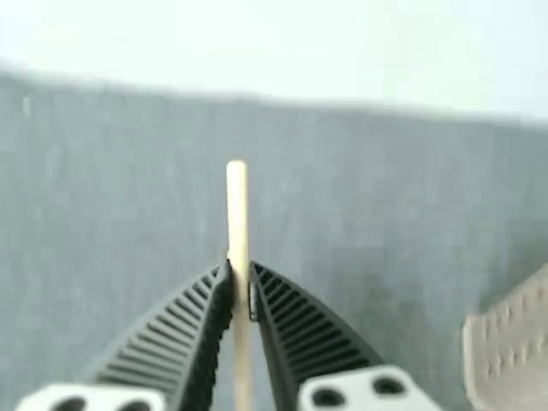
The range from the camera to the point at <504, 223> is thirty-two centimetres.
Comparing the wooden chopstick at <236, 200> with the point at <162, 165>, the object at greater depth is the point at <162, 165>.
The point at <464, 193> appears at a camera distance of thirty-three centimetres.
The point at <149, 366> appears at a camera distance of eight centimetres.
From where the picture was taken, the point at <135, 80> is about thirty-five centimetres away.
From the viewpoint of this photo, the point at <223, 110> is thirty-five centimetres away.
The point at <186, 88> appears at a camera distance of thirty-five centimetres.
